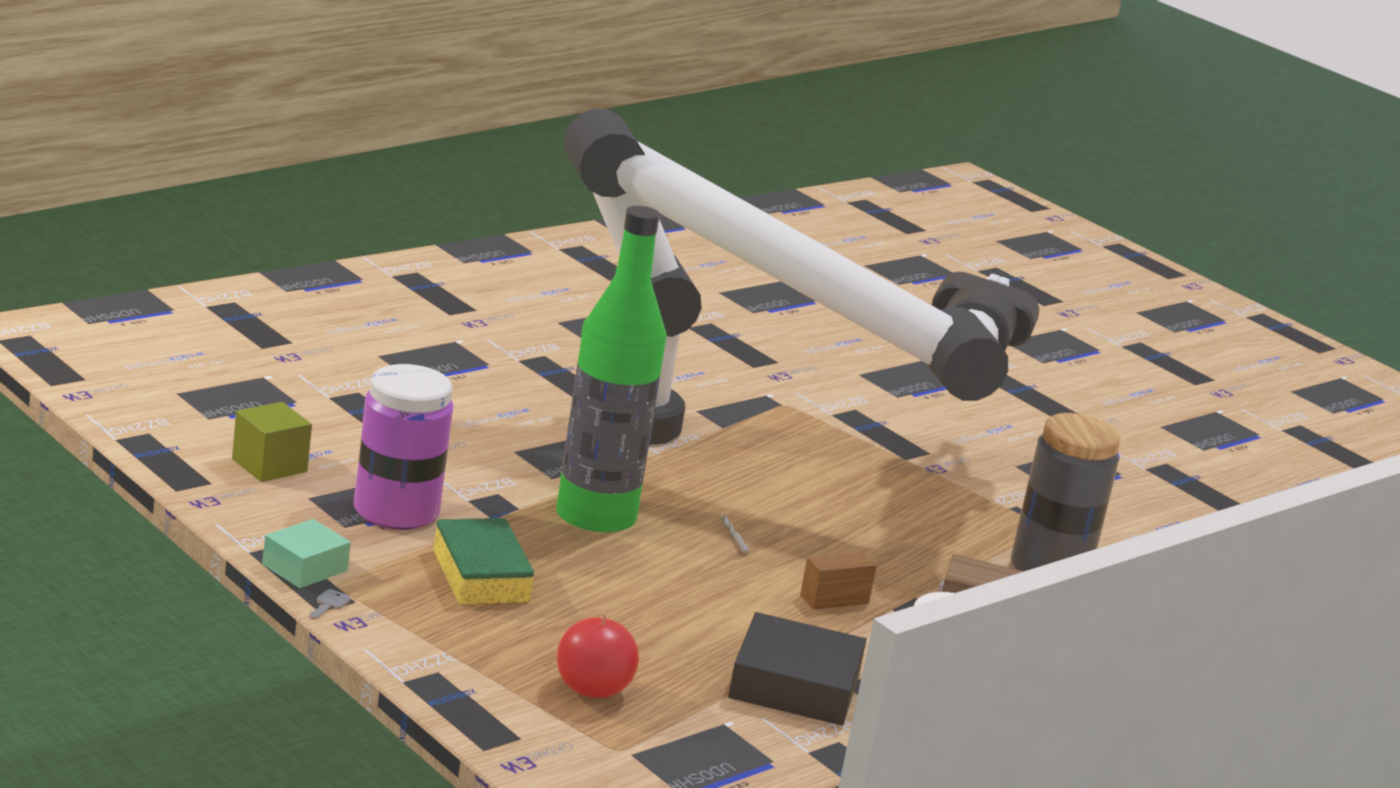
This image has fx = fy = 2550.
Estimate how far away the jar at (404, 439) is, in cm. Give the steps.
Physical span ≈ 14.7 cm
Opposite edges: (395, 529), (413, 365)
Span in the image = √((413 − 395)² + (529 − 365)²) = 165 px
Depth = focal length × physical span ÷ span in the image = 2550 × 14.7 ÷ 165 = 227.2 cm
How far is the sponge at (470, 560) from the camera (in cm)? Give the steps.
Physical span ≈ 7.7 cm
Opposite edges: (439, 562), (527, 559)
Span in the image = √((527 − 439)² + (562 − 559)²) = 88 px
Depth = focal length × physical span ÷ span in the image = 2550 × 7.7 ÷ 88 = 223.1 cm
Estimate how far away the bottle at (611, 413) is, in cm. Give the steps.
Physical span ≈ 30.7 cm
Opposite edges: (593, 530), (644, 206)
Span in the image = √((644 − 593)² + (530 − 206)²) = 328 px
Depth = focal length × physical span ÷ span in the image = 2550 × 30.7 ÷ 328 = 238.7 cm
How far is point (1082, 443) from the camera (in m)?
2.32
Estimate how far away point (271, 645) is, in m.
3.42
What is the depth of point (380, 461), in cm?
225.3
